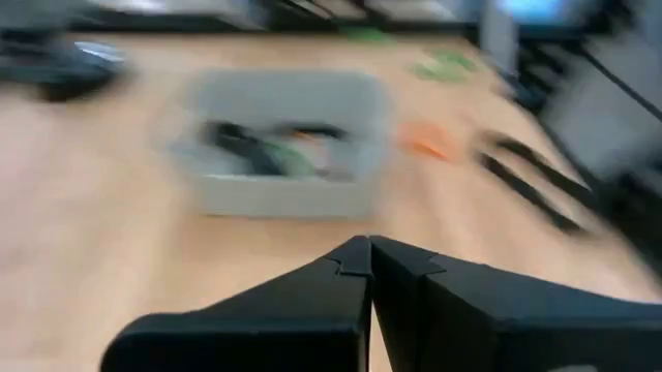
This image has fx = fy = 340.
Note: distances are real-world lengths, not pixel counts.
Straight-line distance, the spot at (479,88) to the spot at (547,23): two hundred seventy-five millimetres.
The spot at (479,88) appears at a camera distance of four hundred ninety-six millimetres.
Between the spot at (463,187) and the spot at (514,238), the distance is seventy-one millimetres.
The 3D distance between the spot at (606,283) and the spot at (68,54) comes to six hundred ninety millimetres.
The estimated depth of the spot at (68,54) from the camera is four hundred seventy millimetres.
